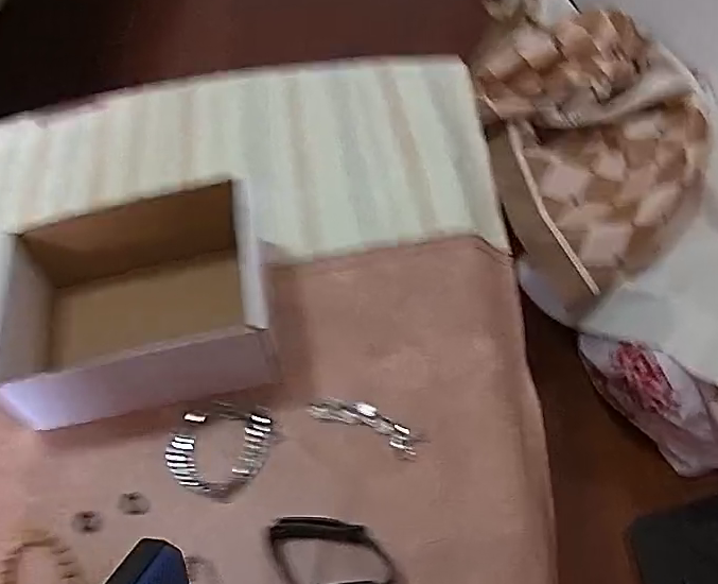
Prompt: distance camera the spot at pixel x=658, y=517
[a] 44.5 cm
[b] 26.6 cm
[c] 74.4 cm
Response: c

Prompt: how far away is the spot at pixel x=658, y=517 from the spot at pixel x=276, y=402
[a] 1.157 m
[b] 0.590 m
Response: b

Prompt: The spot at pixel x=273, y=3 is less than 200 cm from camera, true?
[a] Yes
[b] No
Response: a

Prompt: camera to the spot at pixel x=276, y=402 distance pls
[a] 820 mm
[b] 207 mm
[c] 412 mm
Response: c

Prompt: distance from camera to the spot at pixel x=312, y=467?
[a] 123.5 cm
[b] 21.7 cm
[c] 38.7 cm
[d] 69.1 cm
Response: c

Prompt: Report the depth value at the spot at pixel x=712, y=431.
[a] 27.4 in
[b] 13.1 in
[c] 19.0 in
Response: a

